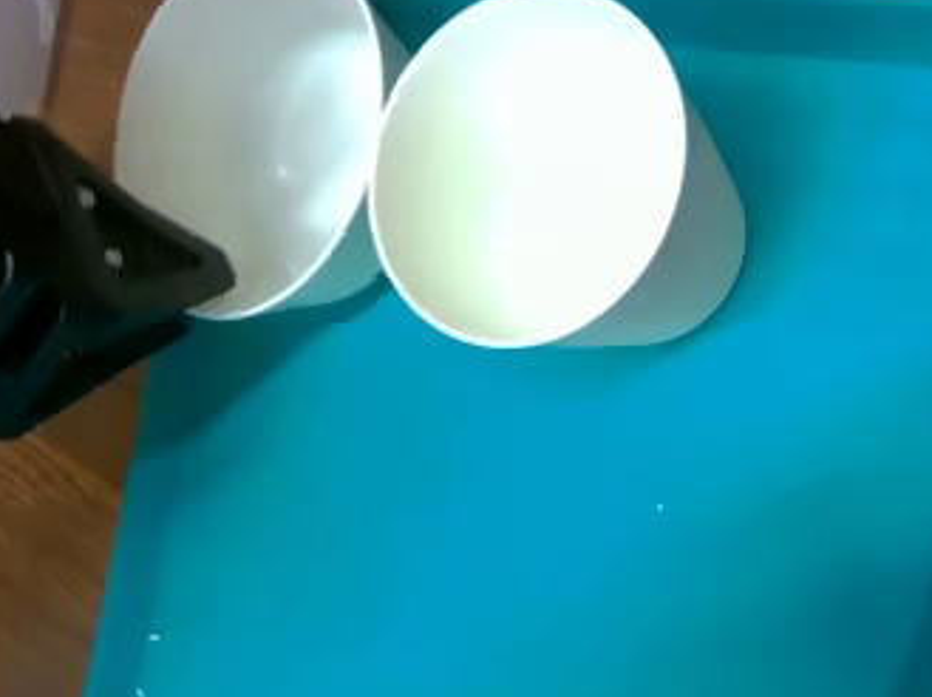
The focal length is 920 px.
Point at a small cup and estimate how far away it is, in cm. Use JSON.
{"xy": [553, 199], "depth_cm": 19.3}
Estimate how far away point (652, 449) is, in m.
0.269
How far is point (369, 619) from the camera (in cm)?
32.3
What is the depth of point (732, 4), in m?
0.246
